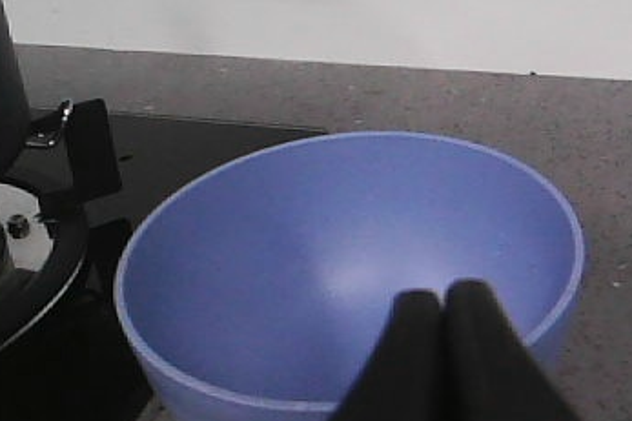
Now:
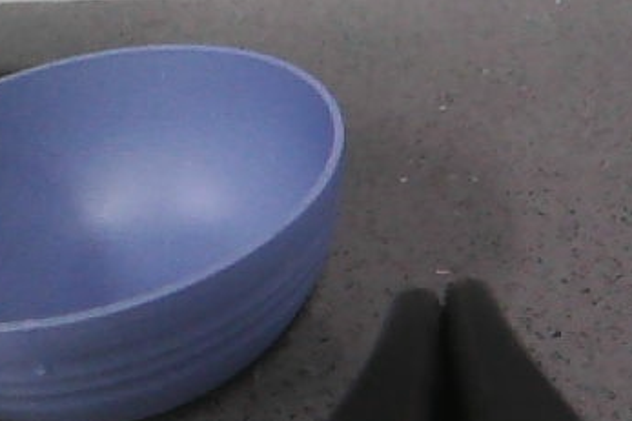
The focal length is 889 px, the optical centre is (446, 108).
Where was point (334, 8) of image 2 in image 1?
[545, 94]
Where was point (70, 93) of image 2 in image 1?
[323, 167]
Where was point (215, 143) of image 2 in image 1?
[448, 230]
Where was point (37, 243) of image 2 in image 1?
[279, 304]
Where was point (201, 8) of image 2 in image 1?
[419, 81]
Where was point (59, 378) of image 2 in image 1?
out of view
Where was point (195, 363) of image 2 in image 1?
out of view
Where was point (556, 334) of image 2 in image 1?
out of view
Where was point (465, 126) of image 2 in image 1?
out of view
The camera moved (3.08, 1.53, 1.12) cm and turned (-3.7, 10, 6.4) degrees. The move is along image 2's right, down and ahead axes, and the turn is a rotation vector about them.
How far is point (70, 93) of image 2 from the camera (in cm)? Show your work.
Same point in image 1: (323, 167)
Lens distortion: small
With the camera's turn undone = (323, 167) rotated by (3.7, -10, -6.4) degrees = (165, 133)
Shift in x = 165 − 70 = 95 px
Pixels from centre = 165 − 446 = -281 px
Depth = (focal length × move right − pixels from centre × move ahead) ÷ shift = (889 × 3.08 − (-281) × 1.12) ÷ 95 = (2738.12 − (-314.72)) ÷ 95 = 3052.84 ÷ 95 = 32.1 cm
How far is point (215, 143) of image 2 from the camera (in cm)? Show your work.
Same point in image 1: (448, 230)
Lens distortion: small
With the camera's turn undone = (448, 230) rotated by (3.7, -10, -6.4) degrees = (303, 181)
Shift in x = 303 − 215 = 88 px
Pixels from centre = 303 − 446 = -143 px
Depth = (focal length × move right − pixels from centre × move ahead) ÷ shift = (889 × 3.08 − (-143) × 1.12) ÷ 88 = (2738.12 − (-160.16)) ÷ 88 = 2898.28 ÷ 88 = 32.9 cm
